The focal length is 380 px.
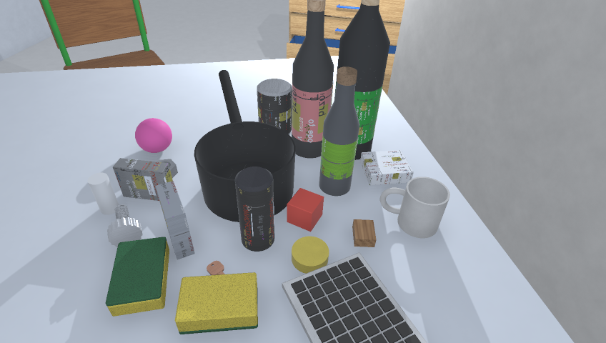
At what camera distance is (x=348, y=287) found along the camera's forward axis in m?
0.530

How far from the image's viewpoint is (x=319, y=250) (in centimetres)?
57.6

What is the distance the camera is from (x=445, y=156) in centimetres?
101.0

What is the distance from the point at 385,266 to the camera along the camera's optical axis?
1.903ft

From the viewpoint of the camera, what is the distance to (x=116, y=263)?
533 mm

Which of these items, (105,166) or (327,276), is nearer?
(327,276)

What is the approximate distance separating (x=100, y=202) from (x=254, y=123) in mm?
294

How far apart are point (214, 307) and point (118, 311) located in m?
0.130

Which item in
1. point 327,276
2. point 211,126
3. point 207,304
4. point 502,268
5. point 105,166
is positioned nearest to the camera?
point 207,304

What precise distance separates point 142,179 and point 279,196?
0.235 m

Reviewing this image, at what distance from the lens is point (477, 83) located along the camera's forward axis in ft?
2.793

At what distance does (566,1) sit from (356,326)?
1.980ft

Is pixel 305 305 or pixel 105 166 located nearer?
pixel 305 305

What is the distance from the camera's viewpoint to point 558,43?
63.3 centimetres

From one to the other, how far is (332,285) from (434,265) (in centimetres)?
17.0

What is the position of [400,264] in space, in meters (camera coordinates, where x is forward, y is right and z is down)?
(0.585, 0.150, 0.142)

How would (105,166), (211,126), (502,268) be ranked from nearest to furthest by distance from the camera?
(502,268)
(105,166)
(211,126)

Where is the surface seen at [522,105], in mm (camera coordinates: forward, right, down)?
(726, 418, -126)

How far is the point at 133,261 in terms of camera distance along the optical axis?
1.757 ft

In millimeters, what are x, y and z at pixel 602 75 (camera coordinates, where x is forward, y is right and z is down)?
(565, 445, -143)

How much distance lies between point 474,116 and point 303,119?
1.374ft

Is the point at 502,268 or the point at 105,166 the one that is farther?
the point at 105,166

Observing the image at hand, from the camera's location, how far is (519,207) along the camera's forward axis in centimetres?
75.9
